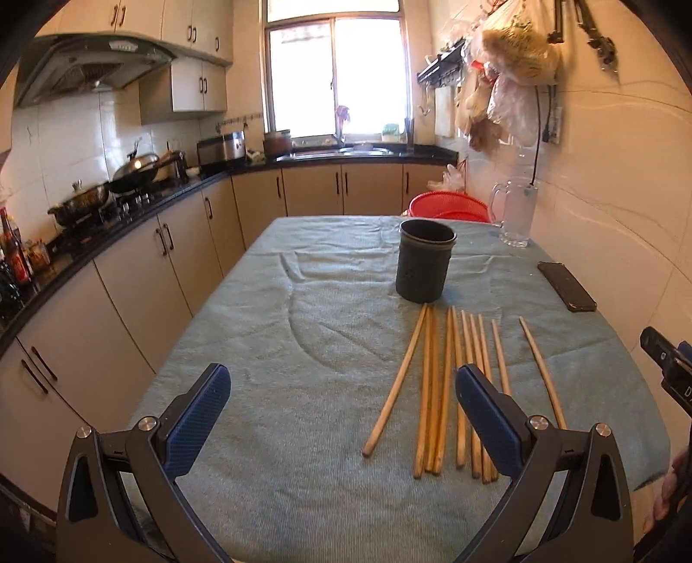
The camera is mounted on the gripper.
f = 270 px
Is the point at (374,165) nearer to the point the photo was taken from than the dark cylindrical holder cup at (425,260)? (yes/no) no
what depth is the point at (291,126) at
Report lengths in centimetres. about 188.0 cm
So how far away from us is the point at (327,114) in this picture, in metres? about 1.815 m
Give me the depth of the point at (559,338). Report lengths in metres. about 0.291 m
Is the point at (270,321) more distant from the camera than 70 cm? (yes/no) no
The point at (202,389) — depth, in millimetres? about 86 mm
